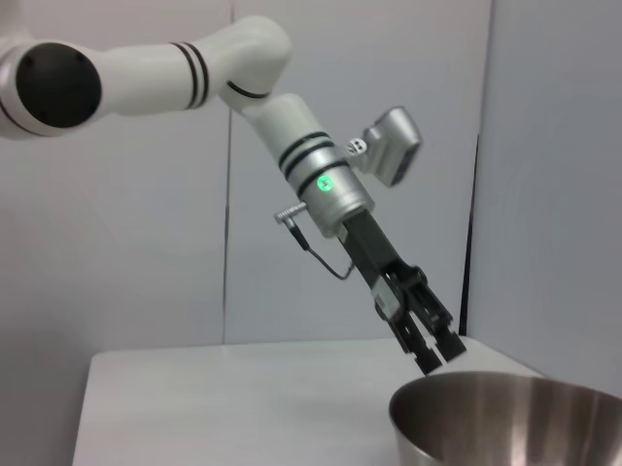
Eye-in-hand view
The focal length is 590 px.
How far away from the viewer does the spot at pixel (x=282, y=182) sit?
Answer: roughly 872 millimetres
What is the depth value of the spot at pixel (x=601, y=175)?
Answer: roughly 727 millimetres
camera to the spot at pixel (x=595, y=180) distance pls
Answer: roughly 736 millimetres
